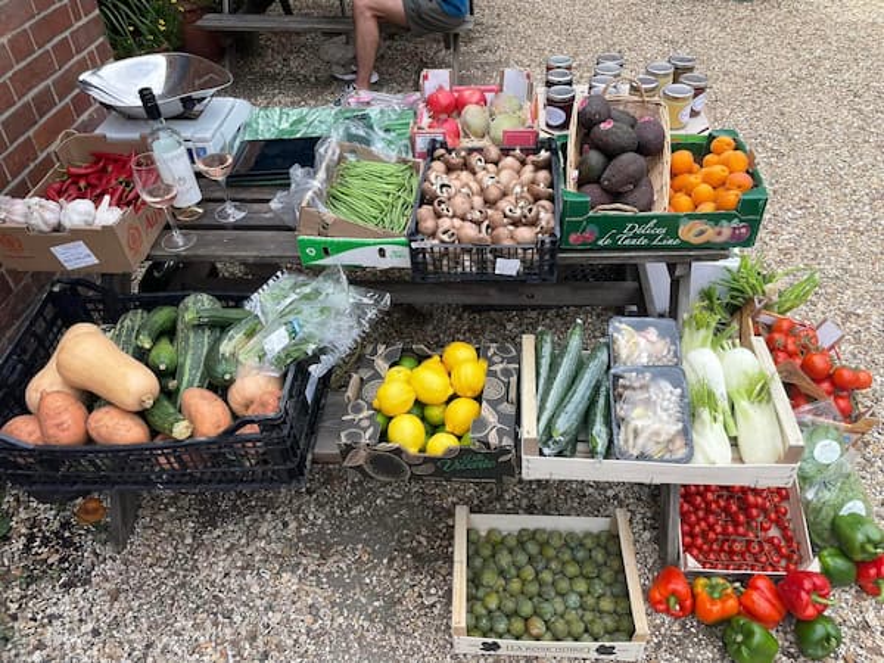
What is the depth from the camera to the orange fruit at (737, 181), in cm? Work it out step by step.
Opposite edges: (725, 182), (753, 182)
Actual size parallel to the image plane ≈ 10.9 cm
Size in the image = 753 - 725 = 28 px
Focal length ≈ 650 px
Distance from the camera = focal length × actual size / size in the image = 650 × 10.9 / 28 = 253.0 cm
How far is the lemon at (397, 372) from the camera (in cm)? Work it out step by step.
Opposite edges: (386, 373), (411, 372)
Actual size parallel to the image plane ≈ 10.0 cm
Size in the image = √((411 - 386)² + (373 - 372)²) = 25 px
Distance from the camera = focal length × actual size / size in the image = 650 × 10.0 / 25 = 260.0 cm
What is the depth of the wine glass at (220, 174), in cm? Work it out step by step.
Opposite edges: (212, 153), (232, 223)
Actual size parallel to the image plane ≈ 32.9 cm
Size in the image = √((232 - 212)² + (223 - 153)²) = 73 px
Distance from the camera = focal length × actual size / size in the image = 650 × 32.9 / 73 = 292.9 cm
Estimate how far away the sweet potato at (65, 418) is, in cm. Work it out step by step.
Opposite edges: (61, 391), (61, 445)
Actual size parallel to the image plane ≈ 19.4 cm
Size in the image = 445 - 391 = 54 px
Distance from the camera = focal length × actual size / size in the image = 650 × 19.4 / 54 = 233.5 cm
